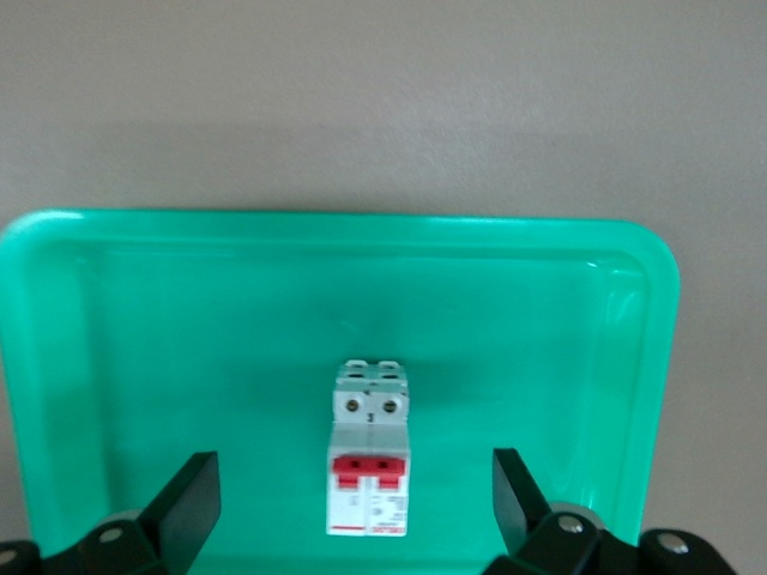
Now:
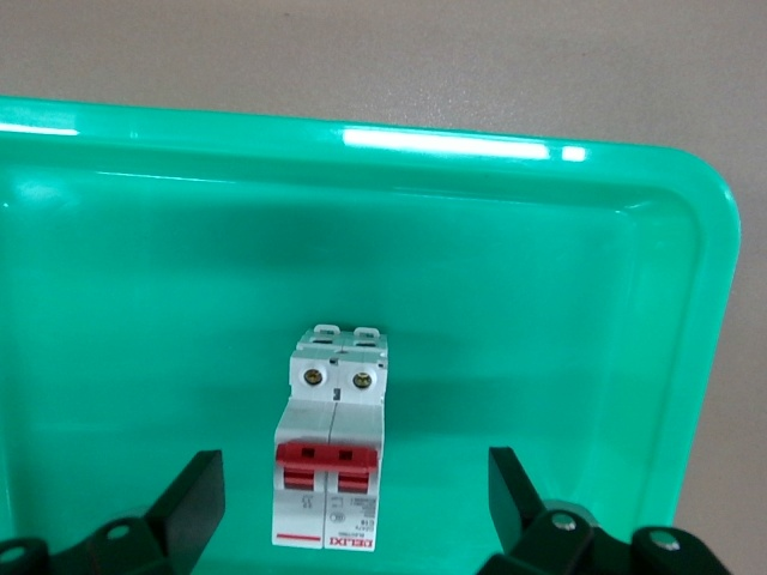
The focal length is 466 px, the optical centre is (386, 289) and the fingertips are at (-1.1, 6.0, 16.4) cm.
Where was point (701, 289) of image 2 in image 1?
[652, 323]
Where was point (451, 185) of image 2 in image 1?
[451, 251]
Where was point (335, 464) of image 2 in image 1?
[374, 471]
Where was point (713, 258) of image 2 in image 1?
[660, 300]
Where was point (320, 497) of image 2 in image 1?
[363, 497]
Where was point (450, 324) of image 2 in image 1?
[456, 354]
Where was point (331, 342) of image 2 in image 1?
[362, 375]
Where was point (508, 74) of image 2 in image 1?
[493, 163]
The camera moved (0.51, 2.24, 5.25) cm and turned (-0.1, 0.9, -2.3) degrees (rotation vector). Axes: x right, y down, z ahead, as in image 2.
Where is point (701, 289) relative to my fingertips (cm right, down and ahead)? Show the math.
Match in image 1: (652, 323)
Lens distortion: small
Without the rotation = (652, 323) rotated by (0.1, -0.9, 2.3) degrees = (641, 332)
Disparity in x = 641 − 701 = -60 px
Pixels from centre = 641 − 386 = 255 px
Depth = (focal length × move right − pixels from centre × move ahead) ÷ disparity = (466 × 0.51 − 255 × 5.25) ÷ (-60) = (237.66 − 1338.75) ÷ (-60) = -1101.09 ÷ (-60) = 18.4 cm
Right of the camera ≈ 12.7 cm
Down from the camera ≈ 0.0 cm
Offset = (right, down, depth) − fingertips = (12.7, 0.0, 18.4) − (-1.1, 6.0, 16.4) = (13.8, -6.0, 2.0) cm
Is that point where the fingertips would close? no
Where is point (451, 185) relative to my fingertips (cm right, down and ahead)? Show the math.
Match in image 1: (451, 251)
Lens distortion: small
Without the rotation = (451, 251) rotated by (0.1, -0.9, 2.3) degrees = (445, 253)
Disparity in y = 253 − 185 = 68 px
Pixels from centre = 253 − 289 = -36 px
Depth = (focal length × move down − pixels from centre × move ahead) ÷ disparity = (466 × 2.24 − (-36) × 5.25) ÷ 68 = (1043.84 − (-189)) ÷ 68 = 1232.84 ÷ 68 = 18.1 cm
Right of the camera = (x − centre x) × depth ÷ focal length = (451 − 386) × 18.1 ÷ 466 = 2.5 cm
Down from the camera = (y − centre y) × depth ÷ focal length = (185 − 289) × 18.1 ÷ 466 = -4.0 cm
Offset = (right, down, depth) − fingertips = (2.5, -4.0, 18.1) − (-1.1, 6.0, 16.4) = (3.6, -10.0, 1.7) cm
Is that point where the fingertips would close? no
